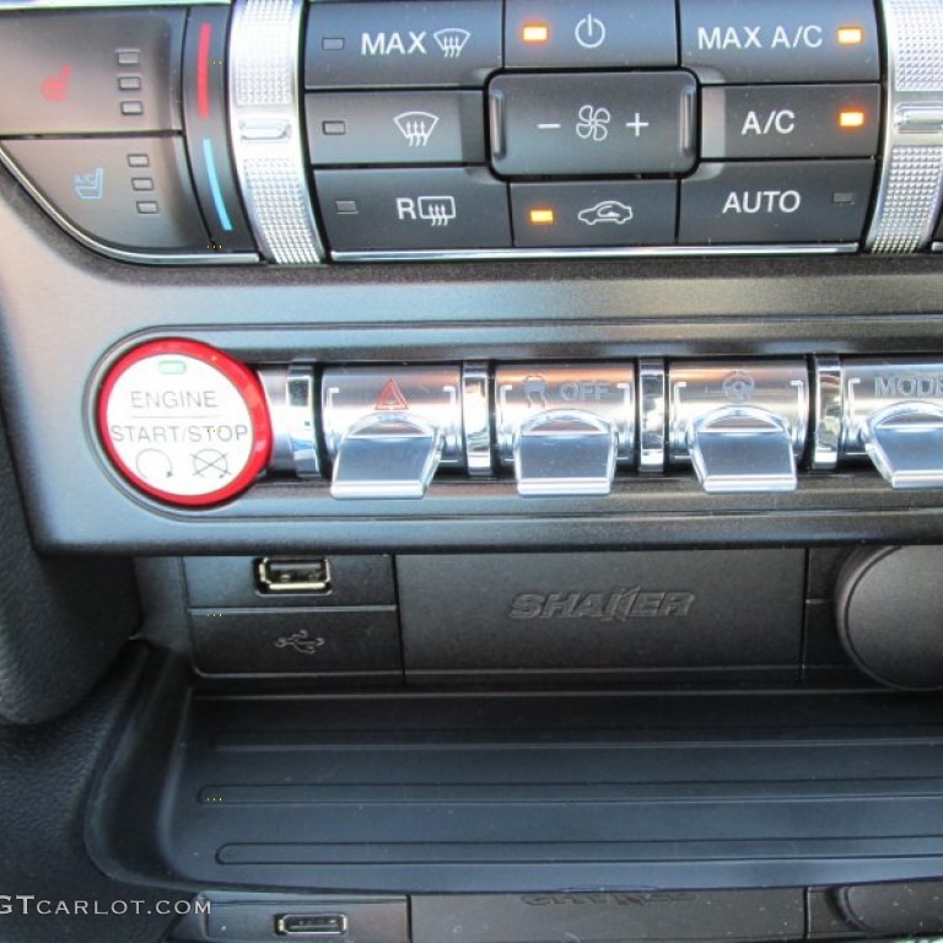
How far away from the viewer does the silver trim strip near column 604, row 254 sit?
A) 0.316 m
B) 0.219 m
A) 0.316 m
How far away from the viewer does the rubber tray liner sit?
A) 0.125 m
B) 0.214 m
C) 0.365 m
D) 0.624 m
C) 0.365 m
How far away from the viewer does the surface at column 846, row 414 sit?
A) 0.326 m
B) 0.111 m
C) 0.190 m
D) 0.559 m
A) 0.326 m
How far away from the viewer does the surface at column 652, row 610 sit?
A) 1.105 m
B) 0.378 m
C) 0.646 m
B) 0.378 m
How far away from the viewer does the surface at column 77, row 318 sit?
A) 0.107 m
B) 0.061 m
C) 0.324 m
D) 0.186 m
C) 0.324 m
